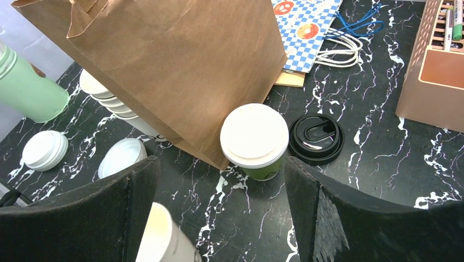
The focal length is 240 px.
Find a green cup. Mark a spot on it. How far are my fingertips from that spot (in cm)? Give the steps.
Where the fingertips would meet: pixel (219, 161), depth ≈ 14.9 cm
Green cup: pixel (31, 93), depth ≈ 52.1 cm
Ahead = object depth - fingertip depth = 52.1 - 14.9 = 37.2 cm
Right of the fingertips ≈ -43.9 cm
Down from the fingertips ≈ -10.8 cm
Distance = sqrt(ahead^2 + right^2 + down^2) = sqrt(37.2^2 + (-43.9)^2 + (-10.8)^2) = 58.5 cm
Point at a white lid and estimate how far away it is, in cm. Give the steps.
Position in the image: (255, 130)
Opposite edges: (220, 136), (288, 136)
Size in pixels = 288 - 220 = 68 px
Real size ≈ 8.7 cm
Distance from the camera = focal length * real size / size in pixels = 240 * 8.7 / 68 = 30.7 cm
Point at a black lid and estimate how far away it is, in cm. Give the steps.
Position in the image: (316, 142)
Opposite edges: (316, 113), (316, 165)
Size in pixels = 165 - 113 = 52 px
Real size ≈ 8.6 cm
Distance from the camera = focal length * real size / size in pixels = 240 * 8.6 / 52 = 39.7 cm
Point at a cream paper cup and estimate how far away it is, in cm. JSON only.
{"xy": [166, 246], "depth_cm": 26.3}
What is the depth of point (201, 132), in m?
0.31
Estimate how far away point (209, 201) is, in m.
0.40
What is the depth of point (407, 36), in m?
0.46
